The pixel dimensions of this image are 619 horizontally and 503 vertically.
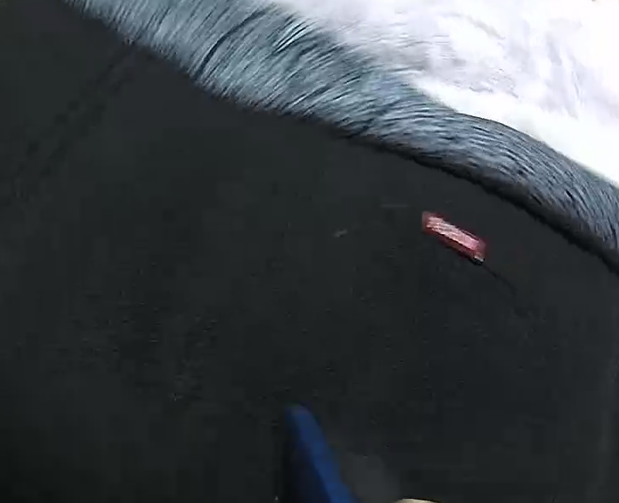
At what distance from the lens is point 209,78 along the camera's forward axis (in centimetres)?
19.8

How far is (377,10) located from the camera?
0.29 m

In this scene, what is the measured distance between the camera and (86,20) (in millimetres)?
195

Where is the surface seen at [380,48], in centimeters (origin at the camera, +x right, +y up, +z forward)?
(4.4, 11.1, 27.6)

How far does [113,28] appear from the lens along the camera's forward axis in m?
0.20

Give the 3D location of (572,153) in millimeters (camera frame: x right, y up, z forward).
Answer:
(175, 62, 306)

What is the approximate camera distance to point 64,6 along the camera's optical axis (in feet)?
0.64

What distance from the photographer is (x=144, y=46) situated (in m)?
0.20

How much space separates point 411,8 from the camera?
306 millimetres

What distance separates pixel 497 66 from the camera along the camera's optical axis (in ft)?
1.04

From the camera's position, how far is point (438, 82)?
0.28 metres
